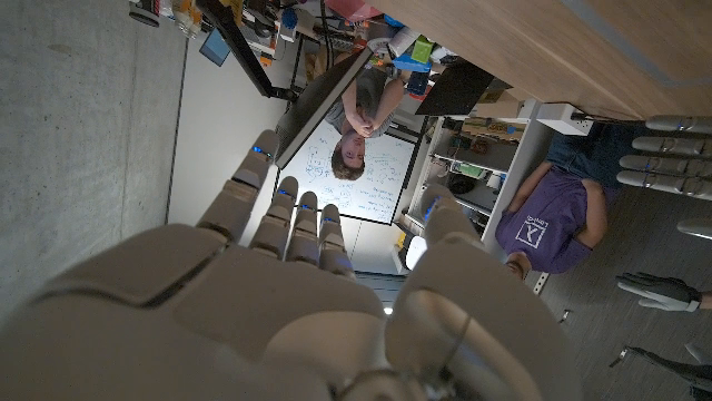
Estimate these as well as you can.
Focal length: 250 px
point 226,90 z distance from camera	2.0 m
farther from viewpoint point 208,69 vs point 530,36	point 208,69
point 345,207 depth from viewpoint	2.1 m
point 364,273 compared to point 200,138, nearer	point 200,138
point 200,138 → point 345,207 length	1.3 m
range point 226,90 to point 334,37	1.4 m
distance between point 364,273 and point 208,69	2.2 m
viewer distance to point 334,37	1.0 m
